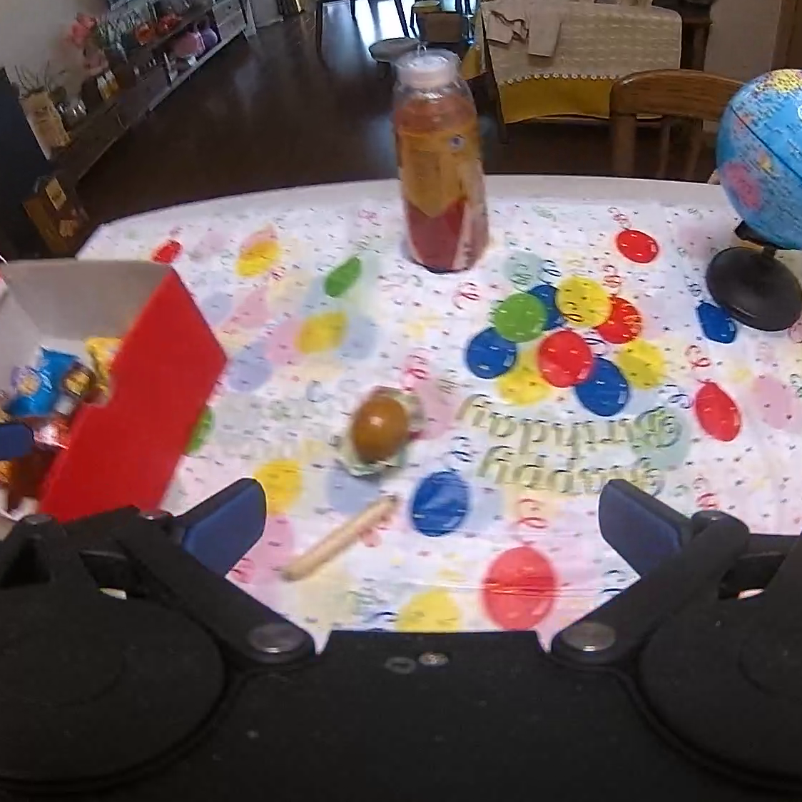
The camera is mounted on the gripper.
Estimate, in the real 3D scene, the distance from the balloon-print birthday cloth at (566, 365) to the tall bottle at (436, 117). (Unit: cm) Spell it out.
=> Twenty-one centimetres.
For a two-finger grasp, how wide is the tall bottle at (436, 117), in cm? Spell it out.
=> Six centimetres.
i need the depth for the tall bottle at (436, 117)
(Unit: cm) Spell it out.
=> Thirty-six centimetres.
